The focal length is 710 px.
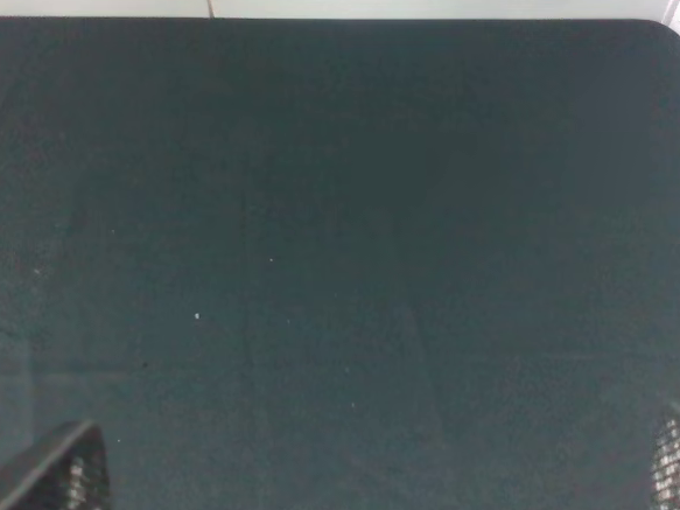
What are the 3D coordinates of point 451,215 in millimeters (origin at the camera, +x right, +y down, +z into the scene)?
(78, -28, 496)

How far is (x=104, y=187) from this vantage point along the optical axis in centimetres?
50.4

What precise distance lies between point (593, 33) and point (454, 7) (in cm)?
12.7

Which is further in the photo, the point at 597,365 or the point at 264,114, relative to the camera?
the point at 264,114

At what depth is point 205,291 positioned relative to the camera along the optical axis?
44.8cm

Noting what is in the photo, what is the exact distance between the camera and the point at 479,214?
19.60 inches

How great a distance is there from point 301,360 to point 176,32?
35.0 cm

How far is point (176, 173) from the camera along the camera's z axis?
515mm

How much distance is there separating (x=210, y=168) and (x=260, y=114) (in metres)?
0.069

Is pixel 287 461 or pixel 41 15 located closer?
pixel 287 461

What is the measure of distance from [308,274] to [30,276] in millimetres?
173

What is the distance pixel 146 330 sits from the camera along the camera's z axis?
0.428 m

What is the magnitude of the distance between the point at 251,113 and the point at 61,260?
18.6cm

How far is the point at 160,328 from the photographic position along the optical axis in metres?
0.429

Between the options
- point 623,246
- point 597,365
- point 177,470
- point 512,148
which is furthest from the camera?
point 512,148

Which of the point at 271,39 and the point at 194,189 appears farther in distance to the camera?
the point at 271,39

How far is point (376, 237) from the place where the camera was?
48.1 centimetres

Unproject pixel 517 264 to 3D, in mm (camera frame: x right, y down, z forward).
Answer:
(117, 6, 469)

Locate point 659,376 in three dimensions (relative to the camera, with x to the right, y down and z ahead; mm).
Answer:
(188, 71, 417)

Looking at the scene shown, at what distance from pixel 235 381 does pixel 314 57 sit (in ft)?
1.037

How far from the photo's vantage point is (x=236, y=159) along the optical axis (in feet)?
1.727

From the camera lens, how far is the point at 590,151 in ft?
1.783

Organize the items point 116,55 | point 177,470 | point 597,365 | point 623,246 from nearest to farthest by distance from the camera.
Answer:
point 177,470 → point 597,365 → point 623,246 → point 116,55
